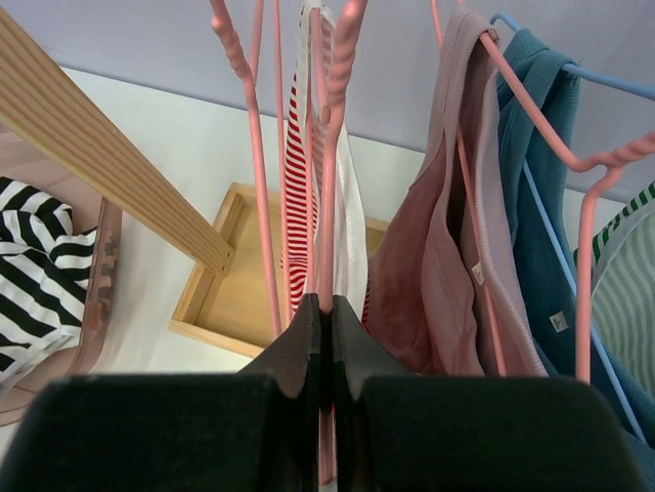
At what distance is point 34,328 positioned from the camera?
0.547 metres

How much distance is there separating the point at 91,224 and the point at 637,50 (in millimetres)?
752

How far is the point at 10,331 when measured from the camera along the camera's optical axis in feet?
1.789

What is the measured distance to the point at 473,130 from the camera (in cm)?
23.9

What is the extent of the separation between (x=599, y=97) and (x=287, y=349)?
0.552 m

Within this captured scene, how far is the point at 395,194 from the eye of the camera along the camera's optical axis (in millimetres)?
657

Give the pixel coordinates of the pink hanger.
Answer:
(340, 113)

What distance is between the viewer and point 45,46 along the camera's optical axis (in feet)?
2.409

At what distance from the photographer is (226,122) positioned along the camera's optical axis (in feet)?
2.356

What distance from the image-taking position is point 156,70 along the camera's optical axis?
27.53 inches

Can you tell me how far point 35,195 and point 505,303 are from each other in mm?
707

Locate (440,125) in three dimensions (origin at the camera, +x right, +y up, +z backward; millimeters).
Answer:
(74, 85, -273)

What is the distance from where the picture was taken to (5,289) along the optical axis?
0.558 m

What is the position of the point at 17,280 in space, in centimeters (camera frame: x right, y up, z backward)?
(-44.9, -4.3, -56.7)

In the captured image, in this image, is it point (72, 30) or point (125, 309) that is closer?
point (125, 309)

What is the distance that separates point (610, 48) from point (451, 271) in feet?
1.064

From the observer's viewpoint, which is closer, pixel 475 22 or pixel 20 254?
pixel 475 22

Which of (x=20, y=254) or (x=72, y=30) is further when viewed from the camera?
(x=72, y=30)
